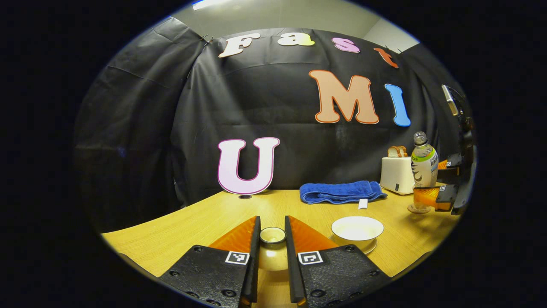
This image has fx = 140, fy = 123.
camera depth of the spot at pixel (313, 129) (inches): 24.2
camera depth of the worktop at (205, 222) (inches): 11.0
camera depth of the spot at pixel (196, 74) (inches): 24.9
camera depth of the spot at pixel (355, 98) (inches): 21.6
